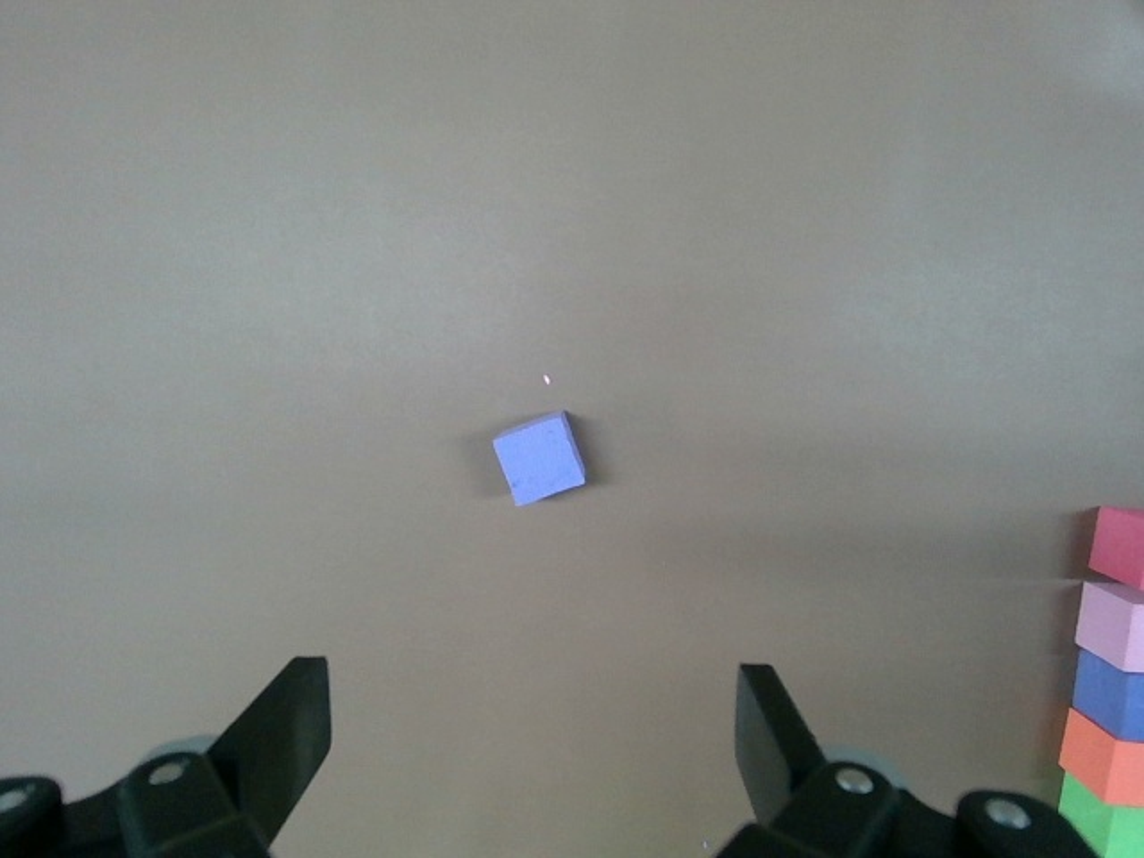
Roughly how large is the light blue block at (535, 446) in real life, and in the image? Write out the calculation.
Physical span ≈ 6.4 cm
Opposite edges: (527, 421), (552, 494)
Apparent span = √((552 − 527)² + (494 − 421)²) = 77 px
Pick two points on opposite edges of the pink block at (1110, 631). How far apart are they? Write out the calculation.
Physical span ≈ 6.8 cm
Opposite edges: (1110, 583), (1110, 662)
Apparent span = 662 − 583 = 79 px
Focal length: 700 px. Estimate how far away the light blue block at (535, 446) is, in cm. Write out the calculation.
Distance = focal length × physical span ÷ apparent span = 700 × 6.4 ÷ 77 = 58.2 cm
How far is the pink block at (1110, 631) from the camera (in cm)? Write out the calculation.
Distance = focal length × physical span ÷ apparent span = 700 × 6.8 ÷ 79 = 60.3 cm
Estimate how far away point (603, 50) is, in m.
0.590
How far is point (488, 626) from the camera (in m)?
0.652
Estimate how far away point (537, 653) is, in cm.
65.4
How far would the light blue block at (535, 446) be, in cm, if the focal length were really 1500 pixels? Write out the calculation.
Distance = focal length × physical span ÷ apparent span = 1500 × 6.4 ÷ 77 = 124.7 cm
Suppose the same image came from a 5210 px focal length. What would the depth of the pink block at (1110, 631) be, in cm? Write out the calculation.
Distance = focal length × physical span ÷ apparent span = 5210 × 6.8 ÷ 79 = 448.5 cm
